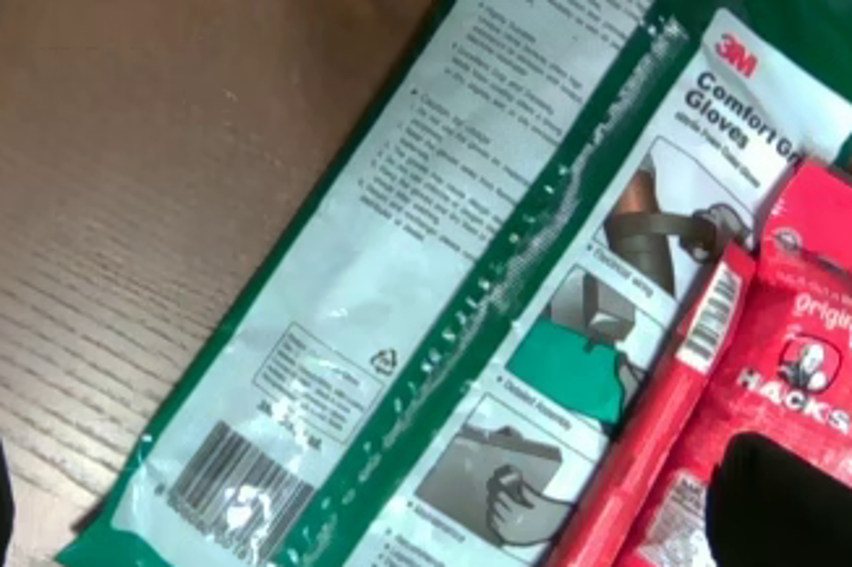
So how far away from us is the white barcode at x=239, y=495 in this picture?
Roughly 25.9 centimeters
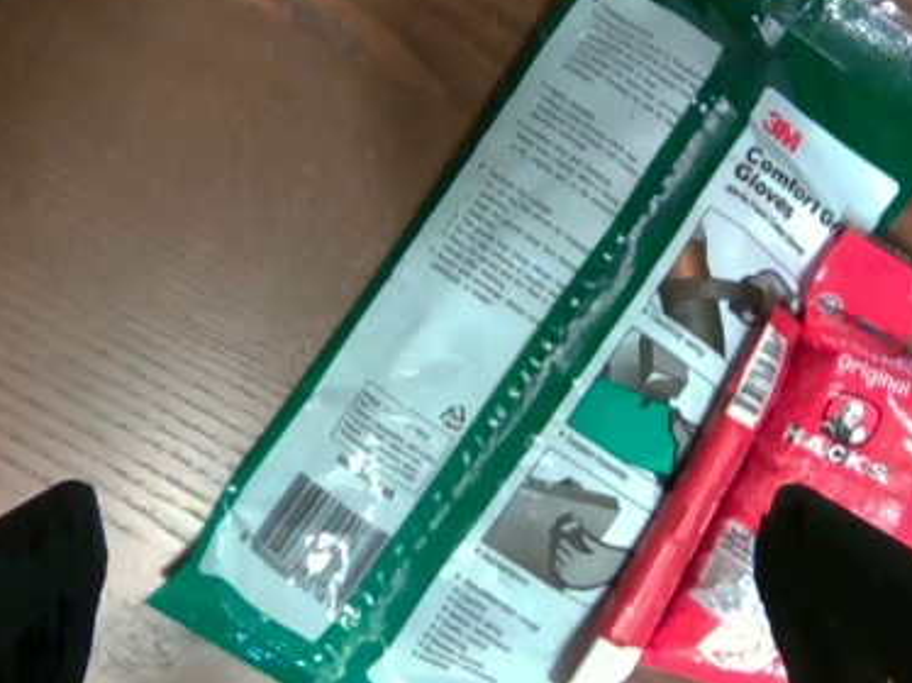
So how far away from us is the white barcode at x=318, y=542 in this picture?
Roughly 25.8 centimeters
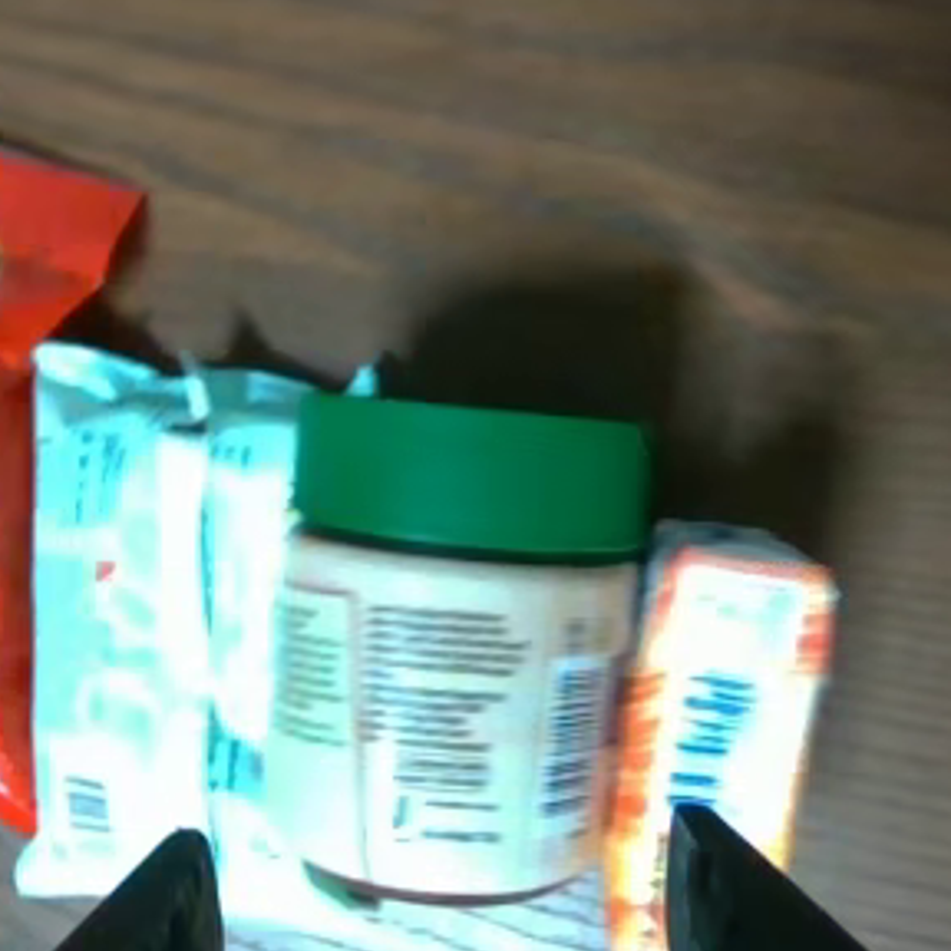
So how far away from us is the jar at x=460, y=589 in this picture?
Roughly 16.8 centimeters
